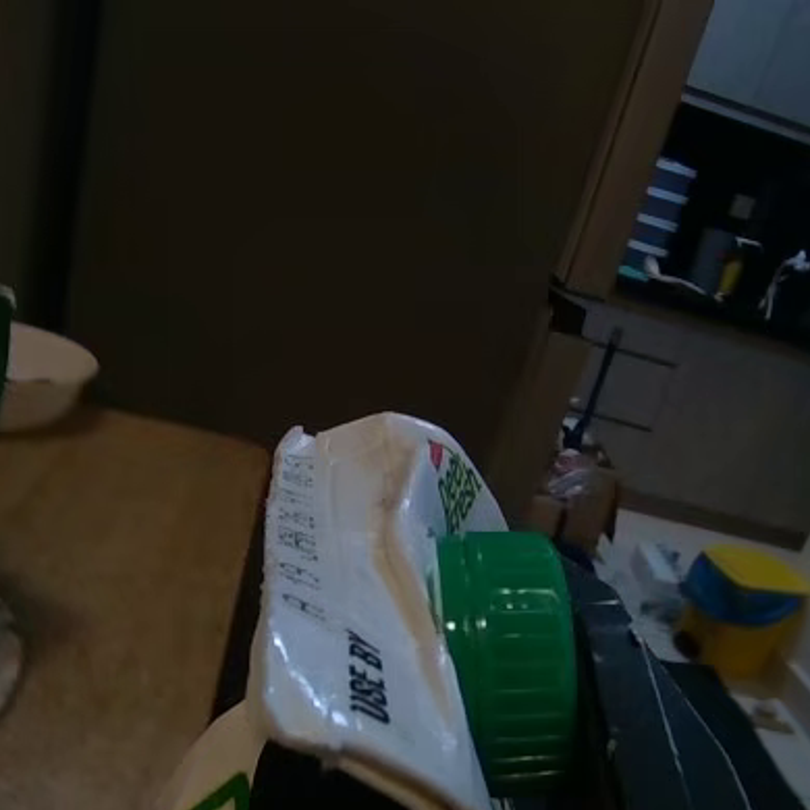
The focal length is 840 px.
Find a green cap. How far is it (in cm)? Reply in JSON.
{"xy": [509, 653], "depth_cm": 7.7}
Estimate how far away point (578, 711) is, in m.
0.076
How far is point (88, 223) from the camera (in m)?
0.840
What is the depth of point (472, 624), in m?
0.078
